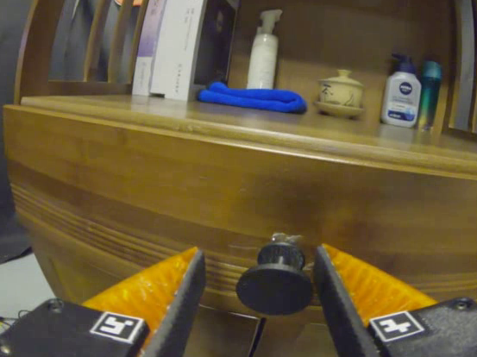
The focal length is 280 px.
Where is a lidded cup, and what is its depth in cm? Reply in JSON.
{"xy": [341, 90], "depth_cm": 40.4}
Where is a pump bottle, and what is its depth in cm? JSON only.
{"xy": [264, 50], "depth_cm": 44.4}
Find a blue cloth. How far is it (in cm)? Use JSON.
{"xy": [253, 98], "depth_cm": 35.0}
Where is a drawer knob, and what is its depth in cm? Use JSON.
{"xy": [275, 279], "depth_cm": 10.7}
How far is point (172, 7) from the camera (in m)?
0.347
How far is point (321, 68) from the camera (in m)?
0.475
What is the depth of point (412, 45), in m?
0.434
